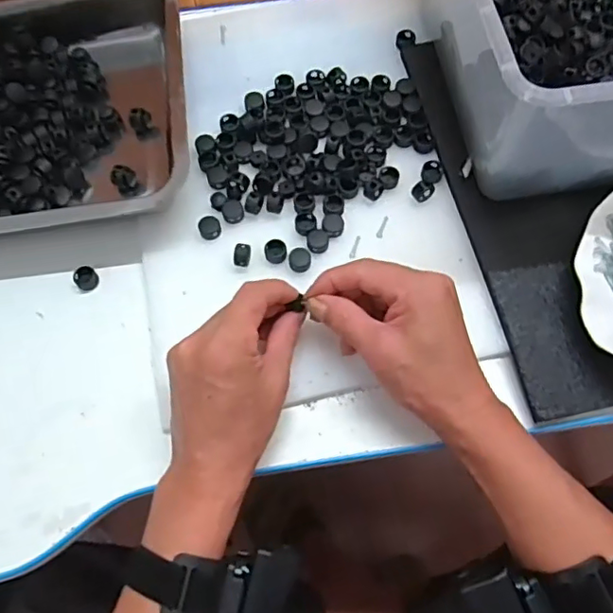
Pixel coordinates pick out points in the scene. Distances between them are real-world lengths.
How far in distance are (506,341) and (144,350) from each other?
26.5 cm

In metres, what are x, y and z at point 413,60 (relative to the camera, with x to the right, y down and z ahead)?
(0.096, -0.219, 0.513)

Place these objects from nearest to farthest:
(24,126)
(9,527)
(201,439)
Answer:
(201,439)
(9,527)
(24,126)

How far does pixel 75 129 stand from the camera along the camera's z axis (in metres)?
0.48

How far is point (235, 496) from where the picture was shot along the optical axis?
13.63 inches

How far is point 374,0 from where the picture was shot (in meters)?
0.54

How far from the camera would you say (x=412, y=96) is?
0.49 m

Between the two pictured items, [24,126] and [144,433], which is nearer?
[144,433]

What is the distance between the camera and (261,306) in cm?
35.1

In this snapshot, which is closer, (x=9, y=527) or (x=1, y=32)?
(x=9, y=527)

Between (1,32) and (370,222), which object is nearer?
(370,222)

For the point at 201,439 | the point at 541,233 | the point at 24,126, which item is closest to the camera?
the point at 201,439

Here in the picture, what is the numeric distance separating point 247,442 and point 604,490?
0.54 m

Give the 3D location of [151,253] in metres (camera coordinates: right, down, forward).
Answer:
(-0.120, -0.041, 0.449)

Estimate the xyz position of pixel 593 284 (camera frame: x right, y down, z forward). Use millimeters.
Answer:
(199, -15, 400)

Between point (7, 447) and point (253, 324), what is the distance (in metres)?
0.21

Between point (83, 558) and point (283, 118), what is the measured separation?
1.466 feet

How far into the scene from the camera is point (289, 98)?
0.49m

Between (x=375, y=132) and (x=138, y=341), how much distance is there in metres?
0.25

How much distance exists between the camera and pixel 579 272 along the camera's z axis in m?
0.40

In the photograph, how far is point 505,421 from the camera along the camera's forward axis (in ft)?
1.18

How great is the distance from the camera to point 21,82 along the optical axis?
495 millimetres

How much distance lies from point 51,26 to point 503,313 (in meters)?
0.46
